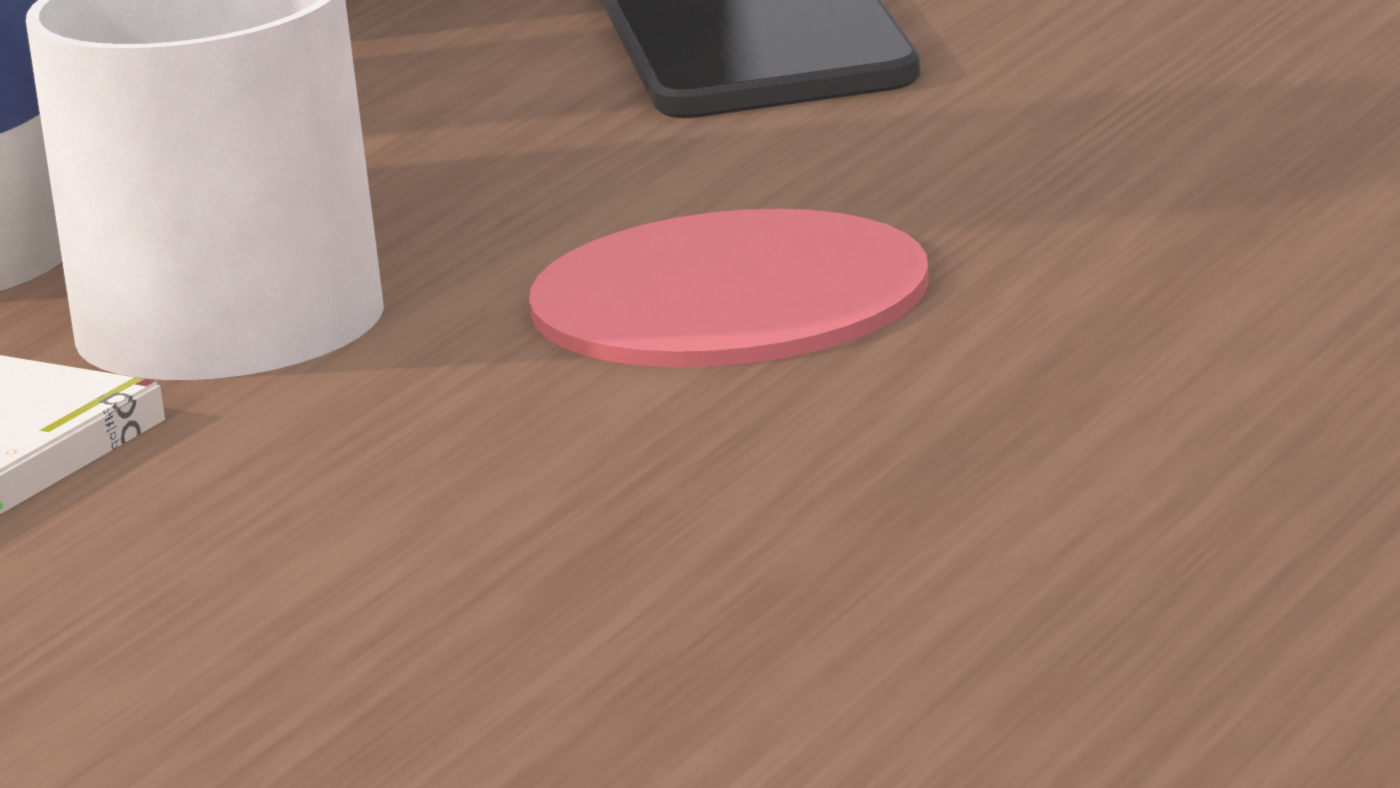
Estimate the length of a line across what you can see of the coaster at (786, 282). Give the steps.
Physical size ≈ 9.6 cm
Opposite edges: (530, 305), (927, 270)
Size in the image = √((927 − 530)² + (305 − 270)²) = 399 px
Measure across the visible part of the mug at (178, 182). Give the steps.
Physical size ≈ 7.4 cm
Opposite edges: (53, 198), (364, 159)
Size in the image = √((364 − 53)² + (198 − 159)²) = 313 px
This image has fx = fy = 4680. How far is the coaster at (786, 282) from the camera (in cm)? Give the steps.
Distance from the camera = focal length × physical size ÷ size in the image = 4680 × 9.6 ÷ 399 = 112.6 cm
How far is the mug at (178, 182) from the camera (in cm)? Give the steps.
Distance from the camera = focal length × physical size ÷ size in the image = 4680 × 7.4 ÷ 313 = 110.6 cm
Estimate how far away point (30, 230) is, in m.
1.187
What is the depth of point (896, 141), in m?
1.228
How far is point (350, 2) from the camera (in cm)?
139.5
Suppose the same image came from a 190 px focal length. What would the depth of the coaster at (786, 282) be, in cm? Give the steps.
Distance from the camera = focal length × physical size ÷ size in the image = 190 × 9.6 ÷ 399 = 4.6 cm
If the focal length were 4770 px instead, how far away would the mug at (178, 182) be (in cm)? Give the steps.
Distance from the camera = focal length × physical size ÷ size in the image = 4770 × 7.4 ÷ 313 = 112.8 cm
